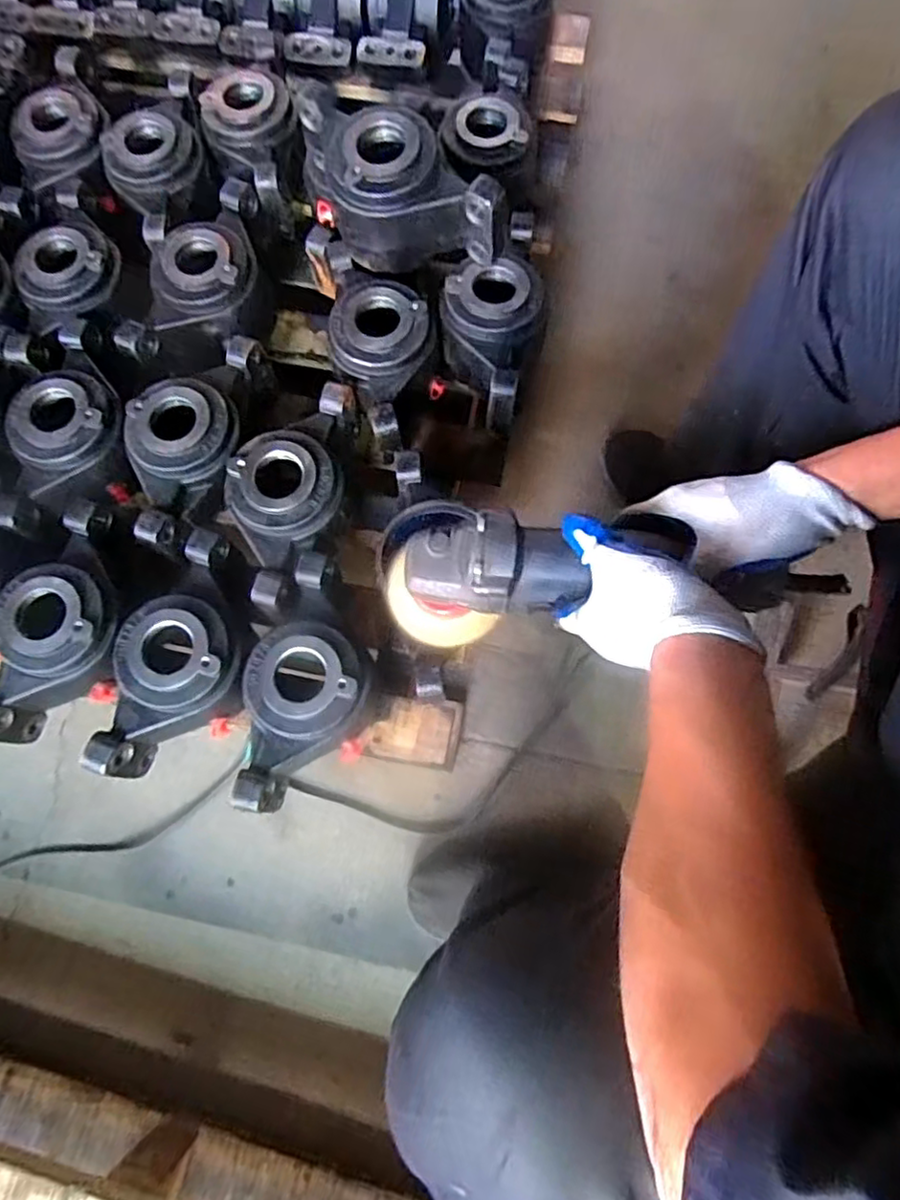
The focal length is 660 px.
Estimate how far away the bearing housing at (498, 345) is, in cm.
68.5
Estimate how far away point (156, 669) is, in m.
0.561
